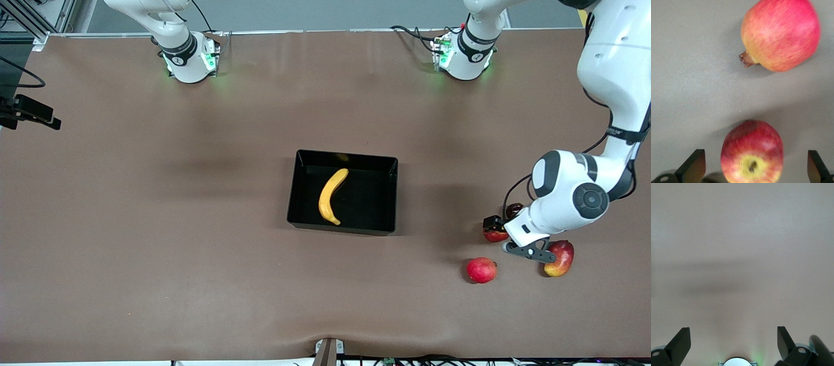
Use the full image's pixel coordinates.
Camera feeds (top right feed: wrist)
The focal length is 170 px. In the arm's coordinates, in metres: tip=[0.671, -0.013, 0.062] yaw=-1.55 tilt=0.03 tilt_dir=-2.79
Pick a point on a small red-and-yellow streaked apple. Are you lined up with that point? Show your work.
Small red-and-yellow streaked apple: at (753, 156)
Spot straight below the gripper: (756, 157)
Error right in the image ≈ -0.003 m
Error up in the image ≈ 0.001 m
Image right, in the arm's axes = (cos(yaw), sin(yaw)) = (cos(-1.55), sin(-1.55)) = (0.021, -1.000)
Image up, in the arm's axes = (-sin(yaw), cos(yaw)) = (1.000, 0.021)
Move = error right × image right + error up × image up = -0.003 × (0.021, -1.000) + 0.001 × (1.000, 0.021) = (0.001, 0.003) m
New position = tip + move = (0.671, -0.013) + (0.001, 0.003) = (0.672, -0.010) m
Distance to move = √(0.001² + 0.003²) = 0.003 m
Lined up (within 0.02 m)? 0.003 < 0.02, so yes
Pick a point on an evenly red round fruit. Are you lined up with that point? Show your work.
Evenly red round fruit: at (780, 30)
Spot straight below the gripper: (756, 157)
Error right in the image ≈ 0.023 m
Error up in the image ≈ 0.116 m
Image right, in the arm's axes = (cos(yaw), sin(yaw)) = (cos(-1.55), sin(-1.55)) = (0.021, -1.000)
Image up, in the arm's axes = (-sin(yaw), cos(yaw)) = (1.000, 0.021)
Move = error right × image right + error up × image up = 0.023 × (0.021, -1.000) + 0.116 × (1.000, 0.021) = (0.116, -0.021) m
New position = tip + move = (0.671, -0.013) + (0.116, -0.021) = (0.787, -0.034) m
Distance to move = √(0.116² + (-0.021)²) = 0.118 m
Lined up (within 0.02 m)? 0.118 ≥ 0.02, so no
